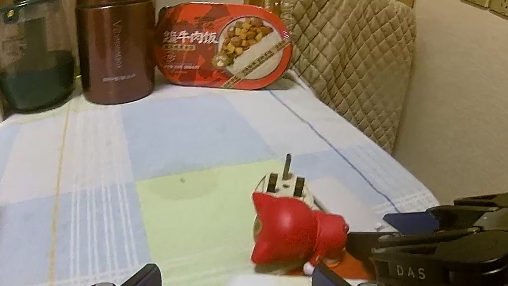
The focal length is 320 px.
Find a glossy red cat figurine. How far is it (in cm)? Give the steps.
Position in the image: (295, 231)
Opposite edges: (299, 260), (300, 200)
Span in pixels = √((300 − 299)² + (260 − 200)²) = 60 px
Real span ≈ 4.1 cm
Distance = focal length × real span ÷ span in pixels = 320 × 4.1 ÷ 60 = 21.9 cm
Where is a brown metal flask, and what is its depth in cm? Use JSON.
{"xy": [115, 5], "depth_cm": 34.1}
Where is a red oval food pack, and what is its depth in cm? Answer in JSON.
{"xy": [206, 44], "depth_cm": 44.4}
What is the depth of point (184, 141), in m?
0.348
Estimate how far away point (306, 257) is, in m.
0.220
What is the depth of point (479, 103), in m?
0.604
